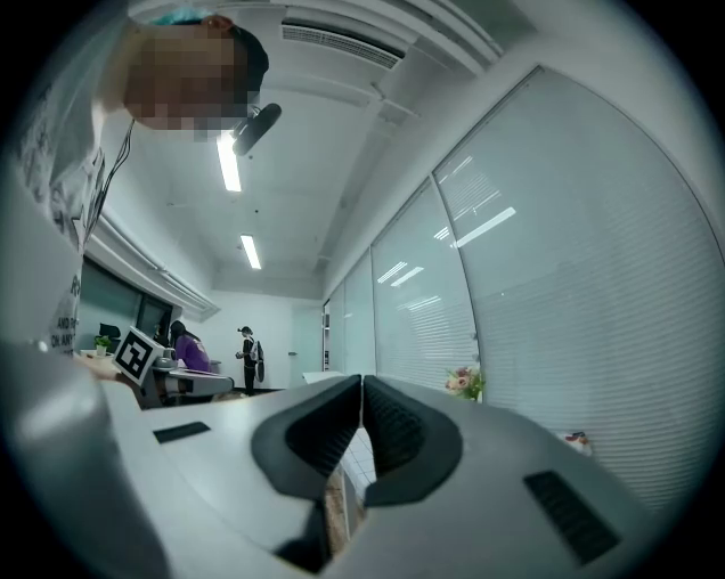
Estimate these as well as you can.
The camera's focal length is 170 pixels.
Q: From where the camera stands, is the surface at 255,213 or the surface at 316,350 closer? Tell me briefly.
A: The surface at 255,213, by the look of it.
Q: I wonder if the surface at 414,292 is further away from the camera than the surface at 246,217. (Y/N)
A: N.
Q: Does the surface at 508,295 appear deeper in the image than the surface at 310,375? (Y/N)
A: N.
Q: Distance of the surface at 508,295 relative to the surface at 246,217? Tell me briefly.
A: ~3.89m
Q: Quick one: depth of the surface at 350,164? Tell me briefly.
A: Roughly 2.11m from the viewpoint.
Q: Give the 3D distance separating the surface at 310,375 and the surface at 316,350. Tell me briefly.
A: 2.05m or so.
